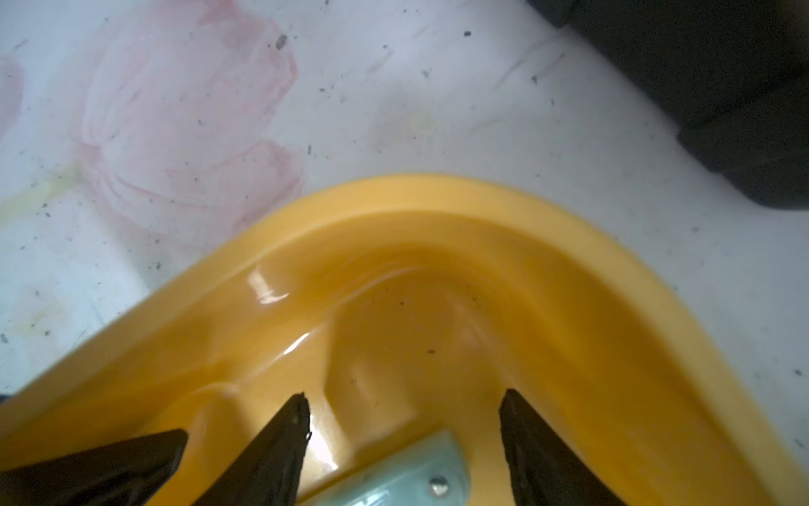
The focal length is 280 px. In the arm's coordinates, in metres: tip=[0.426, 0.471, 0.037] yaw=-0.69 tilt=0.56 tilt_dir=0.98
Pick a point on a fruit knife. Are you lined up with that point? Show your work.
Fruit knife: at (395, 482)
Spot straight below the gripper: (404, 395)
Error right in the image ≈ -0.003 m
Error up in the image ≈ -0.026 m
Image right, in the arm's axes = (cos(yaw), sin(yaw)) = (cos(-0.69), sin(-0.69)) = (0.771, -0.637)
Image up, in the arm's axes = (-sin(yaw), cos(yaw)) = (0.637, 0.771)
Move = error right × image right + error up × image up = -0.003 × (0.771, -0.637) + (-0.026) × (0.637, 0.771) = (-0.019, -0.018) m
Goal = tip + move = (0.426, 0.471) + (-0.019, -0.018) = (0.407, 0.453) m
Length of the move = √((-0.019)² + (-0.018)²) = 0.026 m
Lined up (within 0.02 m)? 0.026 ≥ 0.02, so no
